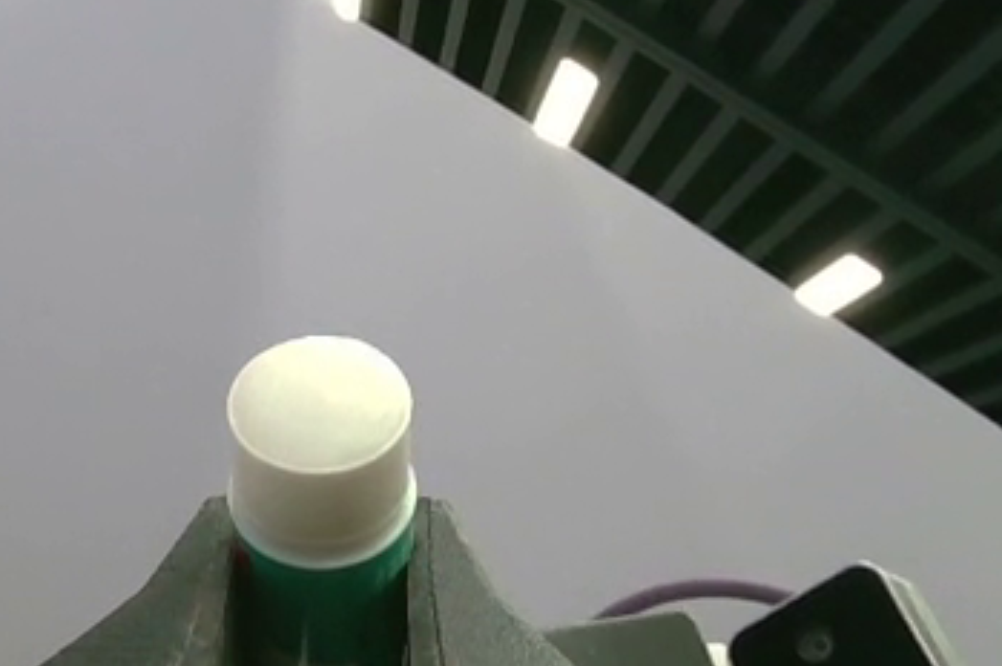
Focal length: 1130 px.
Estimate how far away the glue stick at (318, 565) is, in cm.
11.7
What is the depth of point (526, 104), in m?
3.334
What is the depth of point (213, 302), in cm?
85.4
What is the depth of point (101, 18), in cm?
90.5
